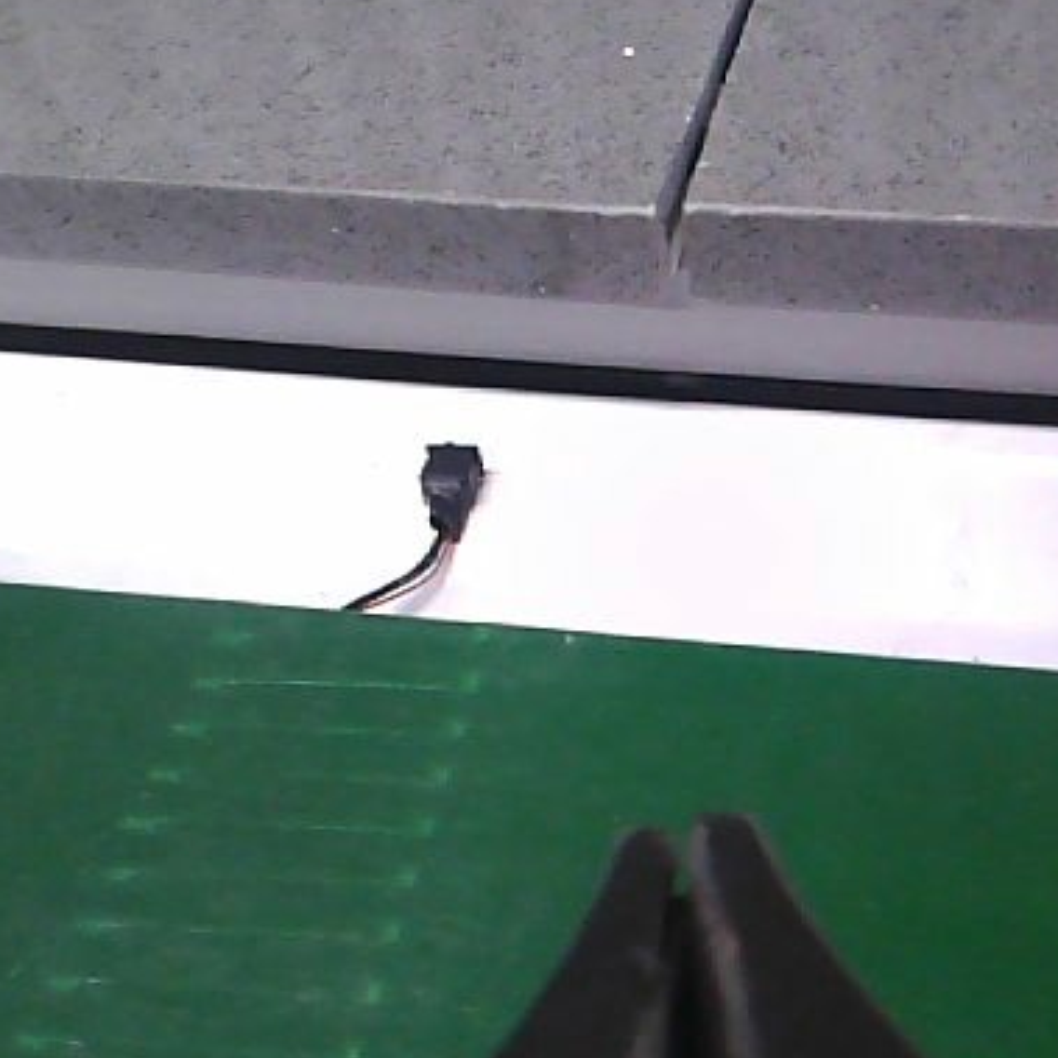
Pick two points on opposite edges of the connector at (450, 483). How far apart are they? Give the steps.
Actual size ≈ 3.3 cm
Edges: (438, 528), (461, 444)
Size in pixels = √((461 − 438)² + (528 − 444)²) = 87 px
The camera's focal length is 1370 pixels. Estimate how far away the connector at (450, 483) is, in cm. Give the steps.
Distance from the camera = focal length × actual size ÷ size in pixels = 1370 × 3.3 ÷ 87 = 52.0 cm
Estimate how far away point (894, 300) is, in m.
0.485
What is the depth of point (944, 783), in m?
0.341
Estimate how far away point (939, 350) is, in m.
0.521
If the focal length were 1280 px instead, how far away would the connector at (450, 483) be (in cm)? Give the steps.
Distance from the camera = focal length × actual size ÷ size in pixels = 1280 × 3.3 ÷ 87 = 48.6 cm
